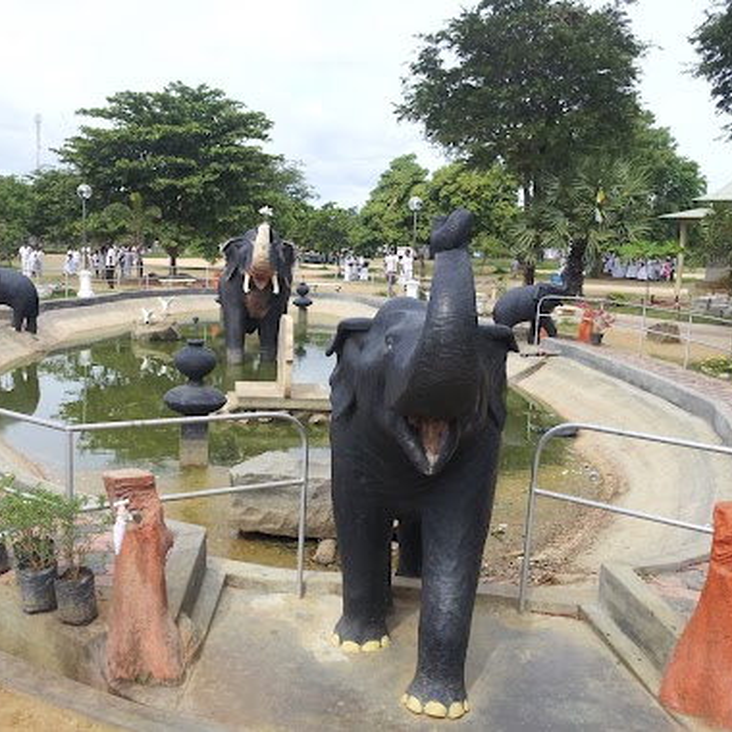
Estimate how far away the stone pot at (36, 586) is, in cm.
388.5
